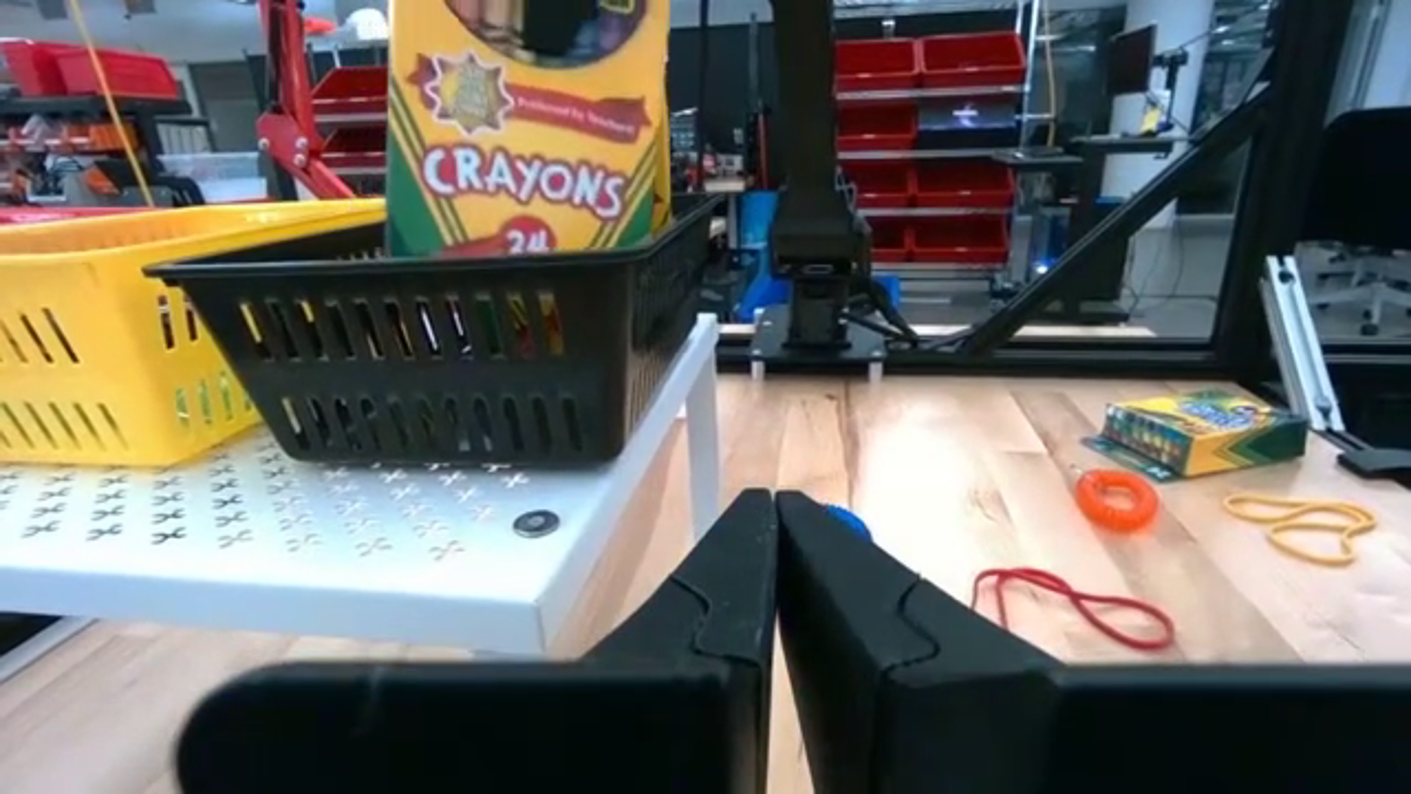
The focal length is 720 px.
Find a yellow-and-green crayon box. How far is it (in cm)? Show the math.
Location: (1207, 431)
Edges: (1120, 444), (1303, 419)
Apparent size = sqrt((1303 - 1120)**2 + (444 - 419)**2) = 185 px
True size ~ 11.6 cm
Distance = focal length * true size / apparent size = 720 * 11.6 / 185 = 45.1 cm
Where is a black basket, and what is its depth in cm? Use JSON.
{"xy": [413, 360], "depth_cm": 15.8}
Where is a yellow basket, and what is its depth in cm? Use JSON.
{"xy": [120, 387], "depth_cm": 16.9}
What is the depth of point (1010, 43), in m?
3.68
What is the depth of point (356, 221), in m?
0.23
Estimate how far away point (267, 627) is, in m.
0.14
